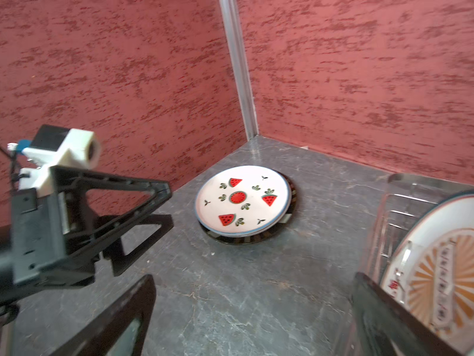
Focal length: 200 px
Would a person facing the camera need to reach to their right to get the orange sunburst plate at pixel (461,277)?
No
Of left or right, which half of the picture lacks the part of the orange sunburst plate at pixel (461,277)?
Left
